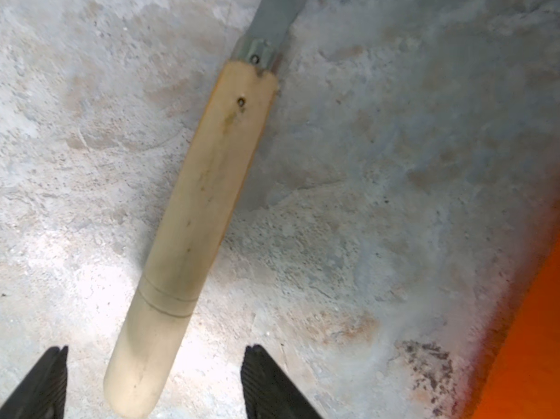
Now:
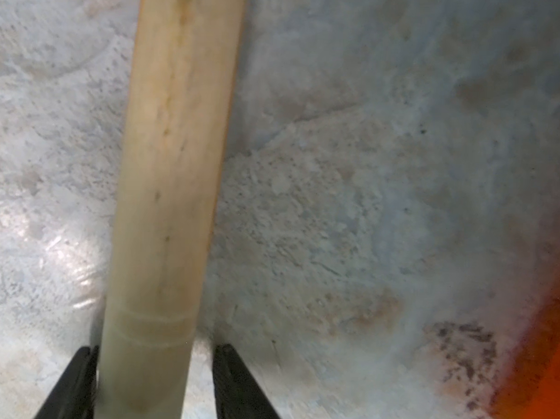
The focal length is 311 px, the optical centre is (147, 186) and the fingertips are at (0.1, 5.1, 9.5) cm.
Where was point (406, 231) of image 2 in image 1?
[378, 270]
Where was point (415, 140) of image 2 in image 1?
[381, 207]
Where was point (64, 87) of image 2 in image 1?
[148, 157]
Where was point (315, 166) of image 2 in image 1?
[312, 219]
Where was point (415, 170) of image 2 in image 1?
[382, 227]
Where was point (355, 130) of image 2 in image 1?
[339, 197]
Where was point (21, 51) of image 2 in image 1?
[123, 133]
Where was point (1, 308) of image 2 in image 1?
[87, 301]
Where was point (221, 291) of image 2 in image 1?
[245, 302]
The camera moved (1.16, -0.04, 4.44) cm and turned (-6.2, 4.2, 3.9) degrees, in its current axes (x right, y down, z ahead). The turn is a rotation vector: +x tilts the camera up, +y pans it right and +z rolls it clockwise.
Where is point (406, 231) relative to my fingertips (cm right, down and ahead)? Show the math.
In image 1: (378, 270)
Lens distortion: small
Without the rotation = (378, 270) rotated by (6.2, -4.2, -3.9) degrees = (344, 218)
Shift in x = 344 - 406 = -62 px
Pixels from centre = 344 - 147 = 197 px
Depth = (focal length * move right - pixels from centre * move ahead) / shift = (311 * 1.16 - 197 * 4.44) / (-62) = (360.76 - 874.68) / (-62) = -513.92 / (-62) = 8.3 cm
Right of the camera = (x - centre x) * depth / focal length = (406 - 147) * 8.3 / 311 = 6.9 cm
Down from the camera = (y - centre y) * depth / focal length = (231 - 186) * 8.3 / 311 = 1.2 cm
Offset = (right, down, depth) - fingertips = (6.9, 1.2, 8.3) - (0.1, 5.1, 9.5) = (6.8, -3.9, -1.2) cm
Between the fingers? no
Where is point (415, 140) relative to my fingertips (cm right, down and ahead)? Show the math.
In image 1: (381, 207)
Lens distortion: small
Without the rotation = (381, 207) rotated by (6.2, -4.2, -3.9) degrees = (347, 159)
Shift in x = 347 - 415 = -68 px
Pixels from centre = 347 - 147 = 200 px
Depth = (focal length * move right - pixels from centre * move ahead) / shift = (311 * 1.16 - 200 * 4.44) / (-68) = (360.76 - 888) / (-68) = -527.24 / (-68) = 7.8 cm
Right of the camera = (x - centre x) * depth / focal length = (415 - 147) * 7.8 / 311 = 6.7 cm
Down from the camera = (y - centre y) * depth / focal length = (140 - 186) * 7.8 / 311 = -1.2 cm
Offset = (right, down, depth) - fingertips = (6.7, -1.2, 7.8) - (0.1, 5.1, 9.5) = (6.6, -6.3, -1.7) cm
Between the fingers? no
